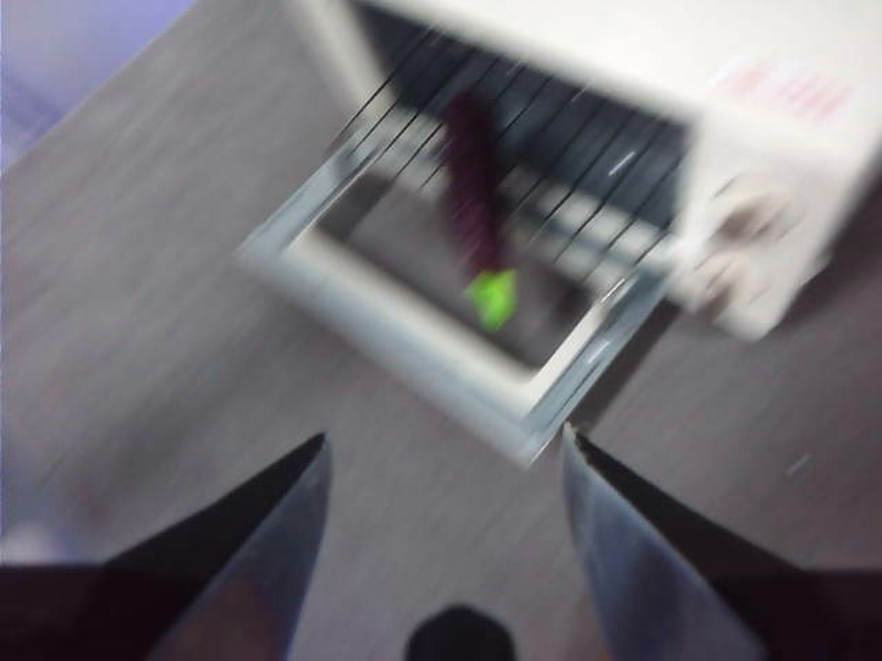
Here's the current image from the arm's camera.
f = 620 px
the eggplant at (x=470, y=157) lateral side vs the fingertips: right
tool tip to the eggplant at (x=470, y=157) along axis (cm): 30
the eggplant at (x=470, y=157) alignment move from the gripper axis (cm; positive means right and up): (1, 3)
